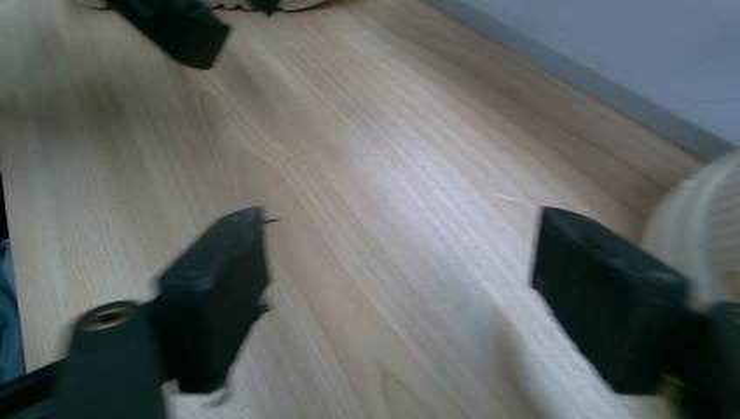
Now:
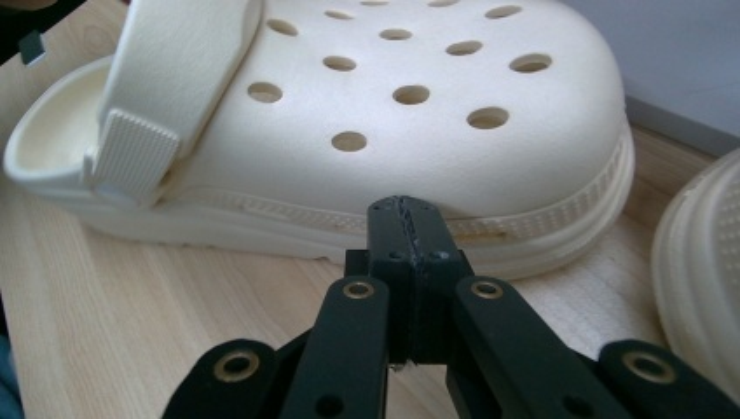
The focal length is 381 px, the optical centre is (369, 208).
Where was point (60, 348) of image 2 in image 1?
[61, 263]
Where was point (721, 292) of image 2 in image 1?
[703, 270]
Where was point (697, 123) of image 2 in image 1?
[701, 131]
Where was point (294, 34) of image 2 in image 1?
out of view
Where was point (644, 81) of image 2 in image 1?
[659, 87]
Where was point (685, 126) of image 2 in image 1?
[689, 133]
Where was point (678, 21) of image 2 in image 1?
[698, 37]
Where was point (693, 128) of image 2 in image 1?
[697, 135]
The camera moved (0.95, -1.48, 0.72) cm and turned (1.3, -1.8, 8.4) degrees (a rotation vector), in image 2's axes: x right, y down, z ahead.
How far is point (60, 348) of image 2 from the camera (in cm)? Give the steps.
Match in image 1: (61, 263)
Lens distortion: small
Corrected for the turn = (61, 263) rotated by (-1.3, 1.8, -8.4) degrees = (90, 313)
Parallax in y = 313 - 348 = -35 px
Pixels from centre = 313 - 208 = 105 px
Depth = (focal length · move down - pixels from centre · move ahead) / parallax = (381 · (-1.48) - 105 · 0.72) / (-35) = (-563.88 - 75.6) / (-35) = -639.48 / (-35) = 18.3 cm
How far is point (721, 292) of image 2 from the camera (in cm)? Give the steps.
Match in image 1: (703, 270)
Lens distortion: small
Corrected for the turn = (703, 270) rotated by (-1.3, 1.8, -8.4) degrees = (732, 229)
Parallax in y = 229 - 292 = -63 px
Pixels from centre = 229 - 208 = 21 px
Depth = (focal length · move down - pixels from centre · move ahead) / parallax = (381 · (-1.48) - 21 · 0.72) / (-63) = (-563.88 - 15.12) / (-63) = -579 / (-63) = 9.2 cm
